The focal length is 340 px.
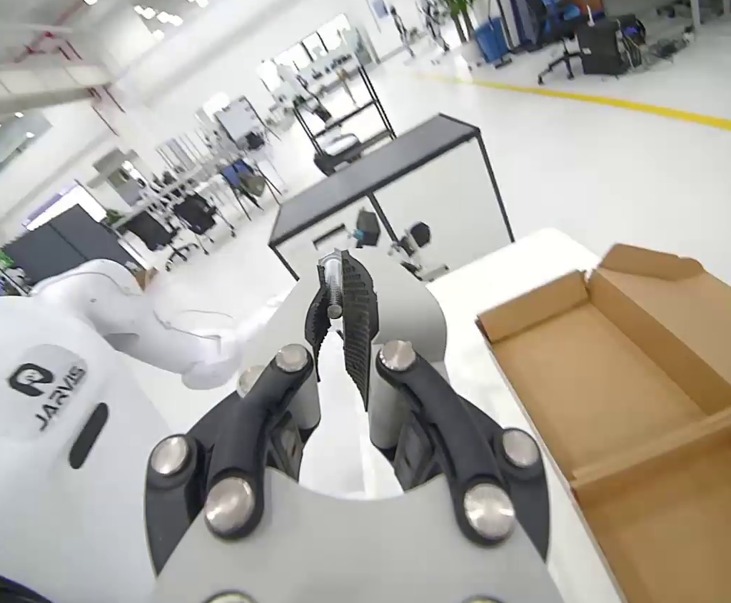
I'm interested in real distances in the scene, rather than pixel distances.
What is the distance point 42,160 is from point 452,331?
22.608 ft

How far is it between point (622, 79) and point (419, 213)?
3.032 m

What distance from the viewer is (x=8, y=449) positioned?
26.4cm

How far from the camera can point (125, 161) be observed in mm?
5218

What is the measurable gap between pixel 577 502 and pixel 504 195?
87.67 inches

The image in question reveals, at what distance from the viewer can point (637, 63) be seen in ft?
8.815

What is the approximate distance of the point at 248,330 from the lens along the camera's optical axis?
0.694 m

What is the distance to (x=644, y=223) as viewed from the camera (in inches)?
61.12

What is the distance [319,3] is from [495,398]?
642.3 cm

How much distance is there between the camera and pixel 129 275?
54.1 cm

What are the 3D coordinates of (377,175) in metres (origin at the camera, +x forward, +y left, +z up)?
(1.024, -0.026, 0.385)

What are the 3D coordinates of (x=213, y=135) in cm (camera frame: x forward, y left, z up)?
(521.2, 246.2, 261.5)

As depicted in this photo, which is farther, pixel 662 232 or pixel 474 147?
pixel 662 232

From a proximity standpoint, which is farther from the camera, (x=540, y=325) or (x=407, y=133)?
(x=407, y=133)

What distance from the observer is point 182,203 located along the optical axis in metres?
3.402

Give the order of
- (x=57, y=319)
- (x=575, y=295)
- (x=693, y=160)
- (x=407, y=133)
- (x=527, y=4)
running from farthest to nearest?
(x=527, y=4), (x=693, y=160), (x=407, y=133), (x=575, y=295), (x=57, y=319)

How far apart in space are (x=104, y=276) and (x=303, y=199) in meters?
0.799

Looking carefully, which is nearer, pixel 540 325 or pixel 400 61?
pixel 540 325

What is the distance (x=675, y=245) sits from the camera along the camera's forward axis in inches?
54.81

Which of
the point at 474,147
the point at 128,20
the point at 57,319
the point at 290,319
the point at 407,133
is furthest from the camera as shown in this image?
the point at 128,20

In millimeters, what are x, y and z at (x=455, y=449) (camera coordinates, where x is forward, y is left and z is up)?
(69, -17, -29)

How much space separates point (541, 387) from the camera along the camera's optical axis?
0.572 meters

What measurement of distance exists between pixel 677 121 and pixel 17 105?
746.9 cm
